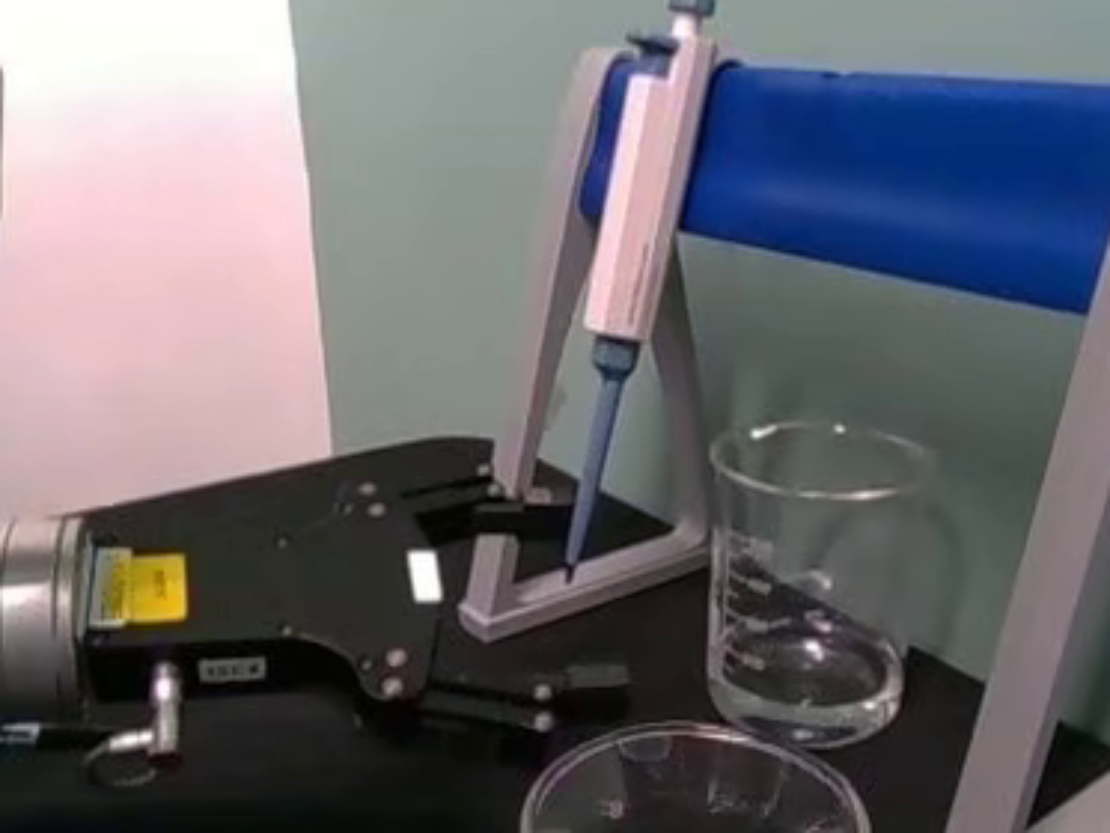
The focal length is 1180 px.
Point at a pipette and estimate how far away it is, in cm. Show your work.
Location: (674, 72)
Edge pixels: (589, 274), (663, 287)
Size in pixels = √((663 − 589)² + (287 − 274)²) = 75 px
Actual size ≈ 3.0 cm
Depth = focal length × actual size / size in pixels = 1180 × 3.0 / 75 = 47.2 cm
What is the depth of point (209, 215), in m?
0.993
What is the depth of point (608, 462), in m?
0.753
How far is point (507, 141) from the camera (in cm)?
76.8
